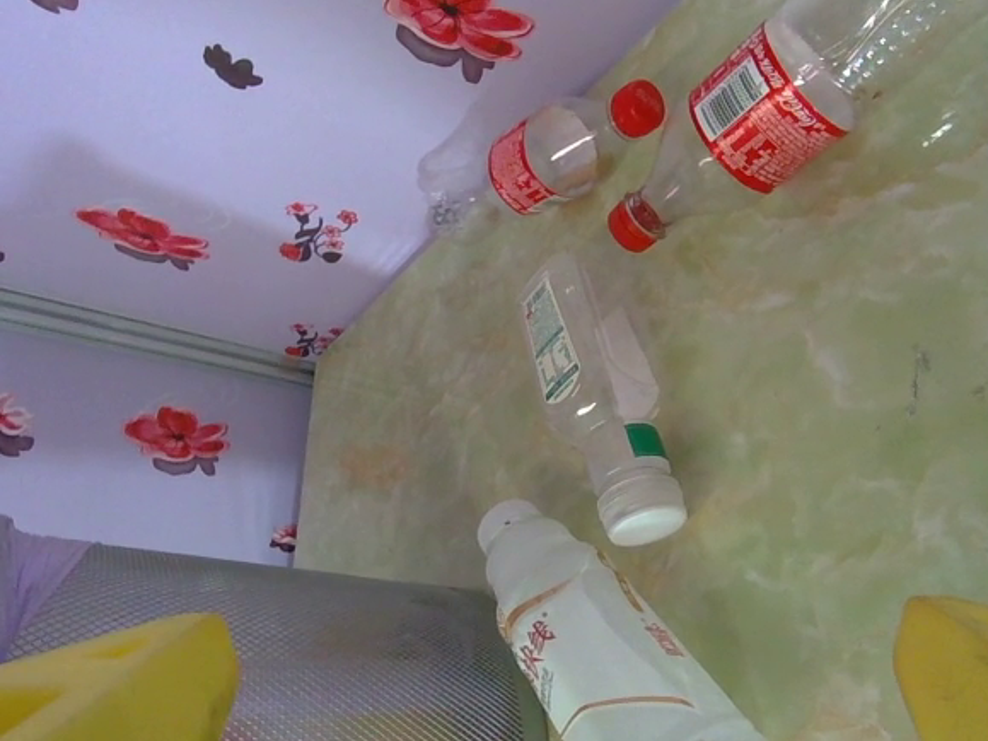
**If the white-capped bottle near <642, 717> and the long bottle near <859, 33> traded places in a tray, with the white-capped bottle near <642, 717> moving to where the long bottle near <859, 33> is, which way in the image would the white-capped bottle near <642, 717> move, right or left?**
right

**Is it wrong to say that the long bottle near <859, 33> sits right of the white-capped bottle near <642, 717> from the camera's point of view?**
no

